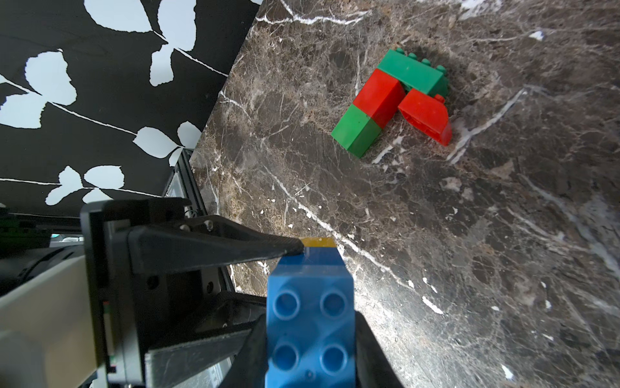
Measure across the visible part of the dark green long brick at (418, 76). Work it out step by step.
Actual size ≈ 6.9 cm
Edge pixels: (386, 54), (446, 95)
Size in the image = √((446 − 386)² + (95 − 54)²) = 73 px
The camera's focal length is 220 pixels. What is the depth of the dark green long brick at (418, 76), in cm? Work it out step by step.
Depth = focal length × actual size / size in the image = 220 × 6.9 / 73 = 20.8 cm
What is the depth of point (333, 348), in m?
0.077
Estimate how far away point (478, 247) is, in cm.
17.8
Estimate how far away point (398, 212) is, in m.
0.222
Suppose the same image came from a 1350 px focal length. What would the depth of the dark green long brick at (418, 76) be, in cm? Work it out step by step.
Depth = focal length × actual size / size in the image = 1350 × 6.9 / 73 = 127.6 cm
